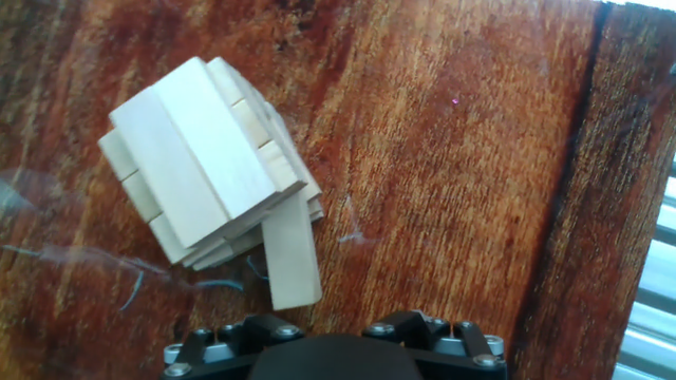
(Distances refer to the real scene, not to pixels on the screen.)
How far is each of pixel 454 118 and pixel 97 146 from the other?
0.818ft

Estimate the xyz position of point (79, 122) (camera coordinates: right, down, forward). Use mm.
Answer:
(-187, -45, 344)

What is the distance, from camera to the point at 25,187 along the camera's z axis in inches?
13.61

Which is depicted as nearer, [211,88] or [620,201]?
[211,88]

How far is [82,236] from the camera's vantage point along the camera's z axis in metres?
0.338

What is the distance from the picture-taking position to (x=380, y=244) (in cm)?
31.3

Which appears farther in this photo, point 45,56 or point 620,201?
point 45,56

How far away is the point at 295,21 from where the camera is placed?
1.081 ft

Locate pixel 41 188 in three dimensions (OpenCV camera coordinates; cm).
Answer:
(-21.5, 0.2, 34.4)

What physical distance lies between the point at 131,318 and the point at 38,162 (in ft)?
0.433

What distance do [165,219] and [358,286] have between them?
13.5 centimetres

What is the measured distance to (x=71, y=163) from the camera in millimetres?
343

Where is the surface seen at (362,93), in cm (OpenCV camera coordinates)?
(1.5, -6.2, 32.0)

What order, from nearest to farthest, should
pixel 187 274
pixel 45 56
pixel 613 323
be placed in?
pixel 613 323 → pixel 187 274 → pixel 45 56

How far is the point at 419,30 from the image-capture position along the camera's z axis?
0.319 m

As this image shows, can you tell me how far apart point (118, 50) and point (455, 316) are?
296 millimetres

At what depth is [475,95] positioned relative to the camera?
31.1cm

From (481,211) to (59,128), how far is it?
300 mm

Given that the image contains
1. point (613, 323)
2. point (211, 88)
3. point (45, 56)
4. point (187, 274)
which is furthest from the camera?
point (45, 56)

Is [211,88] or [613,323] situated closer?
[211,88]

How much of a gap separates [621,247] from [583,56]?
0.400ft

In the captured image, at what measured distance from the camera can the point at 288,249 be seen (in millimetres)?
262

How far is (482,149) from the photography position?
30.8 centimetres
